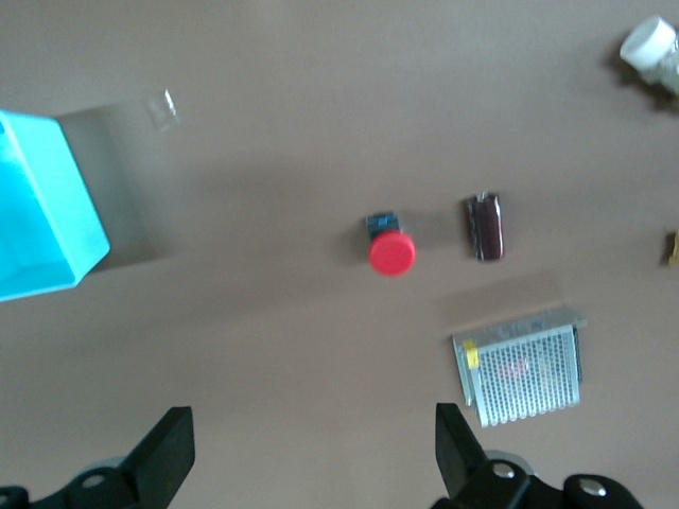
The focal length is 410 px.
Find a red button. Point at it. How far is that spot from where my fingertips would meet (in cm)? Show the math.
Where the fingertips would meet: pixel (316, 414), depth ~ 16.4 cm
Red button: pixel (393, 248), depth ~ 33.5 cm
Forward = object depth - fingertip depth = 33.5 - 16.4 = 17.1 cm
Right of the fingertips ~ 5.1 cm
Down from the fingertips ~ -7.1 cm
Straight-line distance = sqrt(forward**2 + right**2 + down**2) = sqrt(17.1**2 + 5.1**2 + (-7.1)**2) = 19.2 cm
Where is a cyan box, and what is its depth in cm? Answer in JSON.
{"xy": [53, 262], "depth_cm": 41.2}
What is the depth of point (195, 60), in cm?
35.3
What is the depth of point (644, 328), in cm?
45.2
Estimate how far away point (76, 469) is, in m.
0.50
